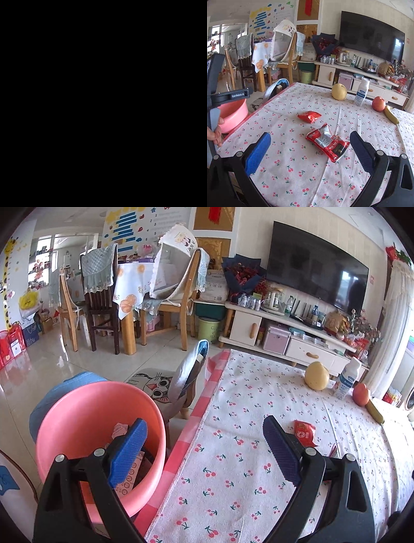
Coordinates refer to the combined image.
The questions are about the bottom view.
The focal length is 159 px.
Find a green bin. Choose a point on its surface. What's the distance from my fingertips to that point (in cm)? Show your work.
Where the fingertips would meet: at (204, 417), depth ≈ 13.1 cm
Green bin: at (208, 328), depth ≈ 148.9 cm
Forward = object depth - fingertip depth = 148.9 - 13.1 = 135.8 cm
Right of the fingertips ≈ 4.5 cm
Down from the fingertips ≈ -49.5 cm
Total distance = sqrt(forward^2 + right^2 + down^2) = sqrt(135.8^2 + 4.5^2 + (-49.5)^2) = 144.6 cm
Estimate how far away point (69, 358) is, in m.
1.15
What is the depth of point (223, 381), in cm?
36.5
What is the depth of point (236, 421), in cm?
27.1
